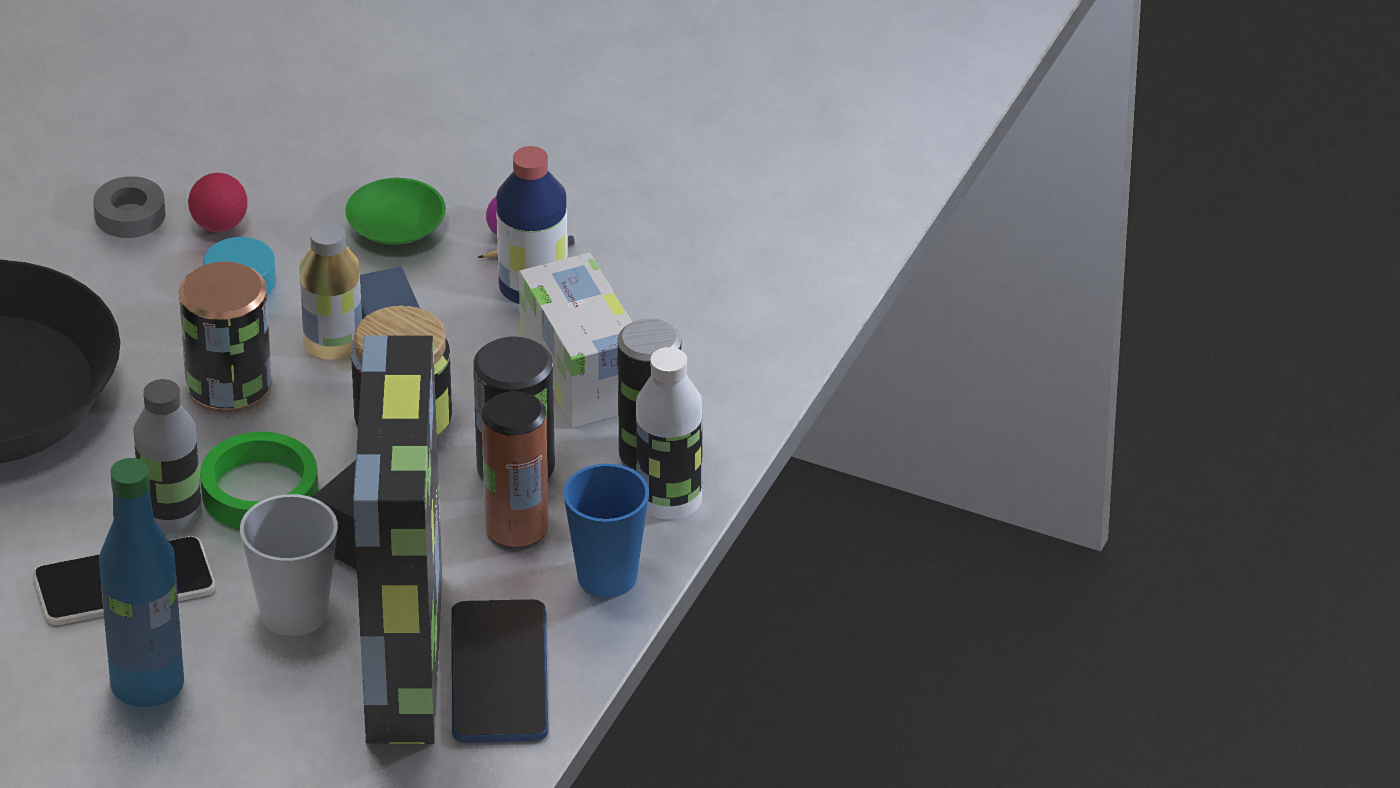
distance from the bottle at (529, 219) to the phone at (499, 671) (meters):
0.47
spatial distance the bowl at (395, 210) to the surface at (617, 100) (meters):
0.25
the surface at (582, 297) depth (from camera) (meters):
5.14
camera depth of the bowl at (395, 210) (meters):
5.34
